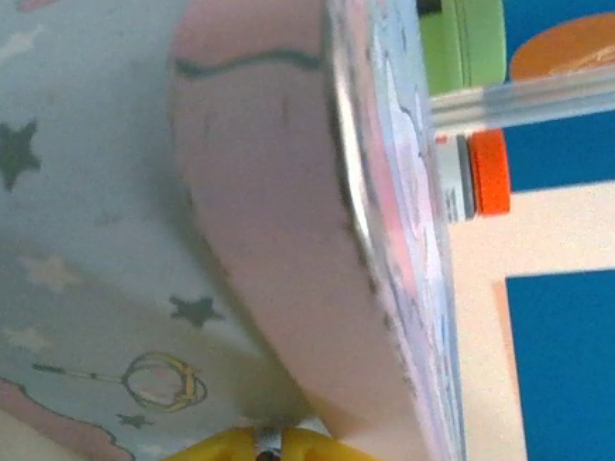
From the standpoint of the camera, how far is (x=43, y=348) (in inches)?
3.04

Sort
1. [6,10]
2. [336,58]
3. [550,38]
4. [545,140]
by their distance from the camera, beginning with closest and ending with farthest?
[336,58] < [6,10] < [550,38] < [545,140]

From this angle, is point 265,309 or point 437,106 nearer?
point 265,309

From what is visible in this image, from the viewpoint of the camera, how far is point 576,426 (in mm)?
643

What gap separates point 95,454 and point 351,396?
0.063 m

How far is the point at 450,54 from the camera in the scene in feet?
0.844

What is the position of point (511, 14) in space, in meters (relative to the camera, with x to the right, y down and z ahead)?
(0.213, -0.227, 0.610)

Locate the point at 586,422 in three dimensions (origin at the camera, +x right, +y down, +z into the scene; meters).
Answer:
(0.314, 0.217, 0.642)

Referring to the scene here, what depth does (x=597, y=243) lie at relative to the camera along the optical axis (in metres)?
0.700

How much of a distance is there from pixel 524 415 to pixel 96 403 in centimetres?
66.3

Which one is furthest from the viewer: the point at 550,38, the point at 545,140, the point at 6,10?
the point at 545,140

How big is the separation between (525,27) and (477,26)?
1.417 ft

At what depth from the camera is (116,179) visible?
2.19 inches

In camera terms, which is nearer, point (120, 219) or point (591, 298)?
point (120, 219)

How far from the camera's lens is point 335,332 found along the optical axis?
67mm

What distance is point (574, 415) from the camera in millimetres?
647

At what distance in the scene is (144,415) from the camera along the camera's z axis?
0.093 meters

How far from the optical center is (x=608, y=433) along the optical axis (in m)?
0.634

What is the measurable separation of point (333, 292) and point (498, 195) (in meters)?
0.288

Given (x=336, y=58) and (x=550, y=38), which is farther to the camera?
(x=550, y=38)

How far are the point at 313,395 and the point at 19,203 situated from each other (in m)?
0.047

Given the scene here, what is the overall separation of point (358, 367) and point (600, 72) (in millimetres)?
754

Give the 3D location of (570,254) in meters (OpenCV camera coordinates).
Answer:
(0.320, 0.030, 0.703)
